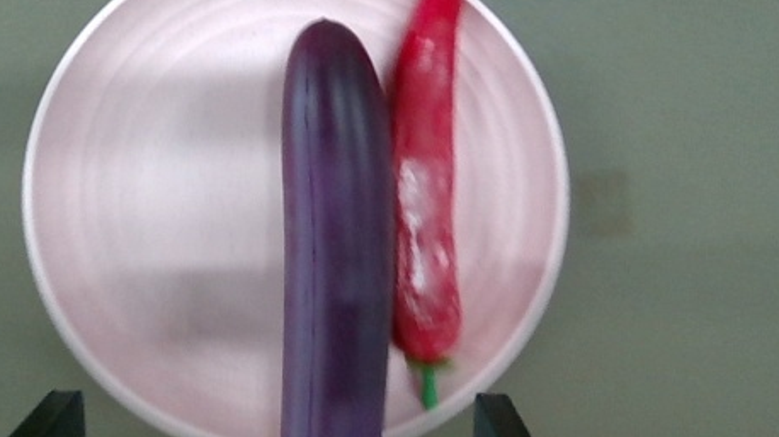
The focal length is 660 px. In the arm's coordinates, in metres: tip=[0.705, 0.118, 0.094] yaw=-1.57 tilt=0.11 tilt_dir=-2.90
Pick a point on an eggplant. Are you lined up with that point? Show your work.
Eggplant: pixel (334, 424)
Spot straight below the gripper: (286, 332)
Error right in the picture ≈ 0.014 m
Error up in the picture ≈ -0.025 m
Picture right, in the arm's axes = (cos(yaw), sin(yaw)) = (cos(-1.57), sin(-1.57)) = (0.001, -1.000)
Picture up, in the arm's axes = (-sin(yaw), cos(yaw)) = (1.000, 0.001)
Move = error right * picture right + error up * picture up = 0.014 * (0.001, -1.000) + (-0.025) * (1.000, 0.001) = (-0.025, -0.014) m
Goal = tip + move = (0.705, 0.118) + (-0.025, -0.014) = (0.680, 0.104) m
Distance to move = sqrt((-0.025)^2 + (-0.014)^2) = 0.029 m
Lined up (within 0.02 m)? 0.029 >= 0.02, so no
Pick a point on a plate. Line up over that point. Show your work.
Plate: pixel (167, 184)
Spot straight below the gripper: (286, 332)
Error right in the picture ≈ -0.048 m
Error up in the picture ≈ 0.034 m
Picture right, in the arm's axes = (cos(yaw), sin(yaw)) = (cos(-1.57), sin(-1.57)) = (0.001, -1.000)
Picture up, in the arm's axes = (-sin(yaw), cos(yaw)) = (1.000, 0.001)
Move = error right * picture right + error up * picture up = -0.048 * (0.001, -1.000) + 0.034 * (1.000, 0.001) = (0.034, 0.048) m
Goal = tip + move = (0.705, 0.118) + (0.034, 0.048) = (0.739, 0.166) m
Distance to move = sqrt(0.034^2 + 0.048^2) = 0.059 m
Lined up before moving (within 0.02 m)? 0.059 >= 0.02, so no
